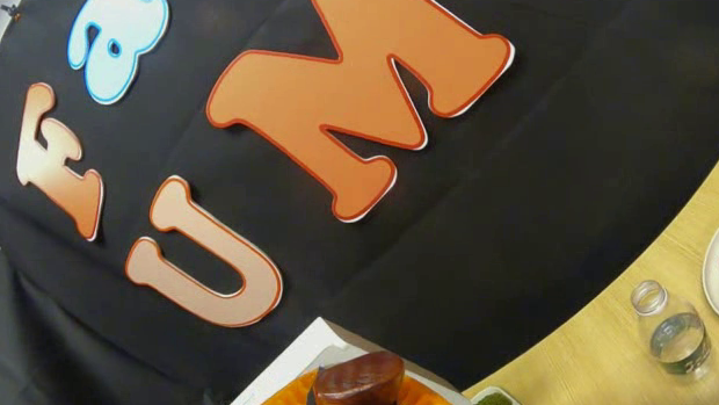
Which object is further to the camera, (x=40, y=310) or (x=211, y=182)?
(x=40, y=310)

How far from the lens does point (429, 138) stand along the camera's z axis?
1.671ft

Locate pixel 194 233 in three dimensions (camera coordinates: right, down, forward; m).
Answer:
(-0.280, 0.060, 0.592)

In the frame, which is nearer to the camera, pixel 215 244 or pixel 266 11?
pixel 266 11

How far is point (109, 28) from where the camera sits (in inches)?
18.85

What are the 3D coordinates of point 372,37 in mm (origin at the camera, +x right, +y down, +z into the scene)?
(19, -252, 461)

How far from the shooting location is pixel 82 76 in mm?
514

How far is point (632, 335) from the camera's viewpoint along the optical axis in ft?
1.303

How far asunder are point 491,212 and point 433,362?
357 millimetres

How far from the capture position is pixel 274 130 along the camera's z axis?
516 mm

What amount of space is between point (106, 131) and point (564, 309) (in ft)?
2.992

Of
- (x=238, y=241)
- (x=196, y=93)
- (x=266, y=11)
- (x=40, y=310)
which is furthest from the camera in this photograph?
(x=40, y=310)

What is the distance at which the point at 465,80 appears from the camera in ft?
1.558

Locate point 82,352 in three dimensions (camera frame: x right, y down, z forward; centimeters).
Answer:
(-66.4, 41.1, 65.0)

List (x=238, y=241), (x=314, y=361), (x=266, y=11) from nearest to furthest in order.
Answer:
(x=314, y=361), (x=266, y=11), (x=238, y=241)

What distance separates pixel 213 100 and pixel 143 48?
18.1 centimetres

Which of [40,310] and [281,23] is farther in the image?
[40,310]

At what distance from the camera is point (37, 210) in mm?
637

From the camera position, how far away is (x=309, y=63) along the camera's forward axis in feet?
1.571

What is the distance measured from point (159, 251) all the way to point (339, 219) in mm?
356

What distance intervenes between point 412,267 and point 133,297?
24.01 inches

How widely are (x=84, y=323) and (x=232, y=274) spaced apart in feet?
1.735

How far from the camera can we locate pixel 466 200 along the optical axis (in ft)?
1.766
